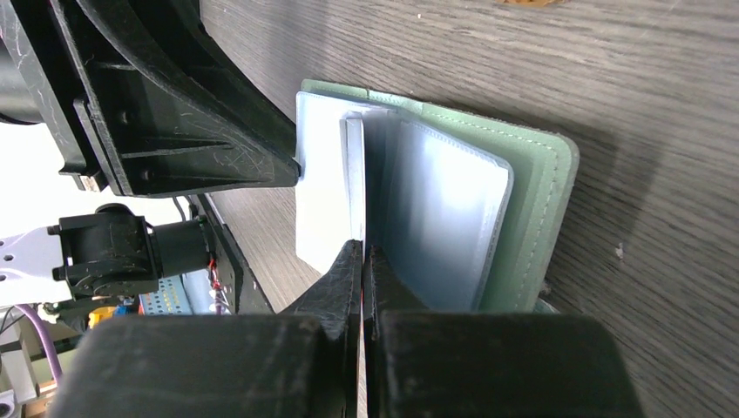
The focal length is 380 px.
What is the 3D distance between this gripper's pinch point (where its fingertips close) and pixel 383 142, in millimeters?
45

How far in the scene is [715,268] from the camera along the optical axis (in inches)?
3.03

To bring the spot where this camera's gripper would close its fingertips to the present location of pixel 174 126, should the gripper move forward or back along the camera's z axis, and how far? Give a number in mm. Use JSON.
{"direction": "forward", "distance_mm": 19}

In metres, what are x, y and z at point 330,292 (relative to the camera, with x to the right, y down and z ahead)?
(-0.010, 0.020, 0.094)

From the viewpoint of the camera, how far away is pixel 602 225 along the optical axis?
0.308 ft

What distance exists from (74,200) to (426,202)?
71.2cm

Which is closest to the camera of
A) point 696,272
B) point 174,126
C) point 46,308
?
point 696,272

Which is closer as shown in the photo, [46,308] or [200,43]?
[200,43]

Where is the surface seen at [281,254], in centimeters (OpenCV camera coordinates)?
(-6.9, 3.4, 29.1)

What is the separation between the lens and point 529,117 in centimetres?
10.5

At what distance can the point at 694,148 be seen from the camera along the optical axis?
0.077 metres

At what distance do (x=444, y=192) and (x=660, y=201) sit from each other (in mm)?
53

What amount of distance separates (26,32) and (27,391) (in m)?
0.893

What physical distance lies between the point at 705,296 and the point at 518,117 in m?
0.061

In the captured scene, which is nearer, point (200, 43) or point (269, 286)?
point (200, 43)

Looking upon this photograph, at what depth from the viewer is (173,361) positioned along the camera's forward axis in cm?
3.2

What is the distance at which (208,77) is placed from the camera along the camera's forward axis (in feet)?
0.606

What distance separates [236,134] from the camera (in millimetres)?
170

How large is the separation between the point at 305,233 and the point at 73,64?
0.124 metres

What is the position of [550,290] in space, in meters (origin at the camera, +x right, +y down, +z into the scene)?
(0.052, 0.023, 0.108)

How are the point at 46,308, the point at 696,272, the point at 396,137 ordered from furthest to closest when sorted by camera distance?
the point at 46,308
the point at 396,137
the point at 696,272

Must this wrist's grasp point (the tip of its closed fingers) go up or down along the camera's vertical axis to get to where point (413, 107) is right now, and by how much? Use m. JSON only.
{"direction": "up", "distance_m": 0.055}

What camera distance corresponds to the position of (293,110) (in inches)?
9.08

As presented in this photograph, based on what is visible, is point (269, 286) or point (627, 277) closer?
point (627, 277)

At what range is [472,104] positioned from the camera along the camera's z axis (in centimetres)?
12.1

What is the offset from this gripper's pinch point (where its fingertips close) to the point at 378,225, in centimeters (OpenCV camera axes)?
(0.6, -1.1, 0.1)

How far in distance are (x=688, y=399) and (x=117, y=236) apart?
449 mm
